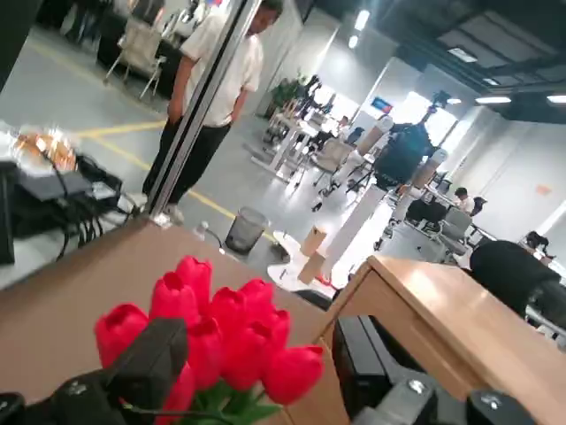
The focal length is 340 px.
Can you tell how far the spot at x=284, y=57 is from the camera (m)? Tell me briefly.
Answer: I'd say 6.59 meters.
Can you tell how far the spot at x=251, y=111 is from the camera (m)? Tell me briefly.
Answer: I'd say 6.74 meters.
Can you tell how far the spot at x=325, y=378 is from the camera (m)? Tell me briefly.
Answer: I'd say 0.54 meters.
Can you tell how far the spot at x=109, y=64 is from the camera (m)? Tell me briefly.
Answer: I'd say 5.19 meters.
